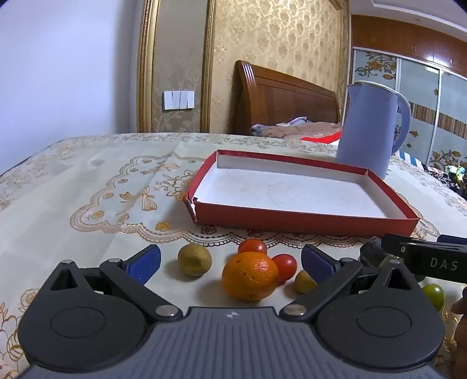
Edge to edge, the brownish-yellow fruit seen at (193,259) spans 0.029 metres.
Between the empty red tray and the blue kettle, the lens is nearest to the empty red tray.
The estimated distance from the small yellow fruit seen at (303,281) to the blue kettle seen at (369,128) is 0.422 metres.
